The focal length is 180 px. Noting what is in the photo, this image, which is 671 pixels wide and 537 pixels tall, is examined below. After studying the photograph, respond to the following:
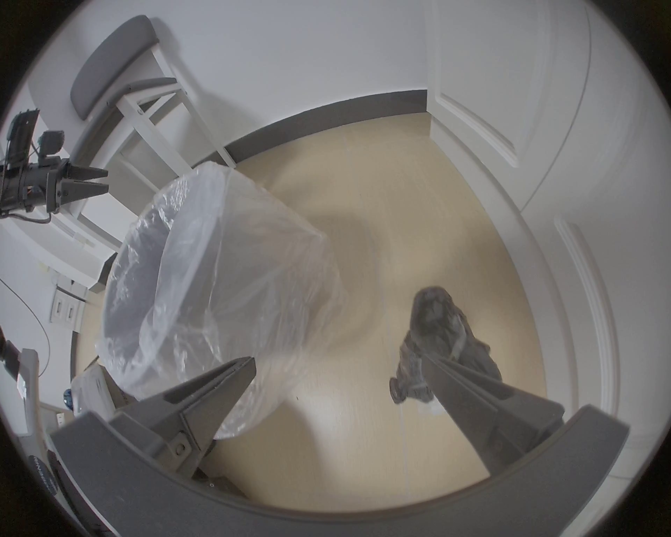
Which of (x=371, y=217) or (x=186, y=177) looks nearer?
(x=186, y=177)

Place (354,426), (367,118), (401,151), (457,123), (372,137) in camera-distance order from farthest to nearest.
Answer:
1. (367,118)
2. (372,137)
3. (401,151)
4. (457,123)
5. (354,426)

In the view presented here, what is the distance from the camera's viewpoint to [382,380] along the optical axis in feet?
0.79

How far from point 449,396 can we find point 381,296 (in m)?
0.24

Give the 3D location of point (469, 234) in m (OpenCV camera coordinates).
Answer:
(0.264, -0.070, 0.302)

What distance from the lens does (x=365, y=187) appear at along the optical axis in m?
0.41

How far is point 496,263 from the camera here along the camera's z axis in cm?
26.6

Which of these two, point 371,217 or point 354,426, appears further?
point 371,217

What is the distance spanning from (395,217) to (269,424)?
46.0cm

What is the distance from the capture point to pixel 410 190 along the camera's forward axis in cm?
37.7

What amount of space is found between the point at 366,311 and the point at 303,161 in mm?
500

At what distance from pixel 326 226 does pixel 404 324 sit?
251 millimetres

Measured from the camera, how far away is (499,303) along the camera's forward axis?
23.9cm

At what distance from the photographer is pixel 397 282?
30.0 cm

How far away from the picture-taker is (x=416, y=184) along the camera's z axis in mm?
381

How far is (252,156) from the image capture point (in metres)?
0.64

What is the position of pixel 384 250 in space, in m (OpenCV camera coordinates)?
(0.092, -0.036, 0.331)

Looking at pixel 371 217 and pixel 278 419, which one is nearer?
pixel 278 419

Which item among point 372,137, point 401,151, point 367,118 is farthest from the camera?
point 367,118

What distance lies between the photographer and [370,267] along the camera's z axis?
0.32m

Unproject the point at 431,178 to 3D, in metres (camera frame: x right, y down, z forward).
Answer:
(0.232, -0.220, 0.379)

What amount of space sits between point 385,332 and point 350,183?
0.35 metres

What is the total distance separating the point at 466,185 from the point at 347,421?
0.54 metres
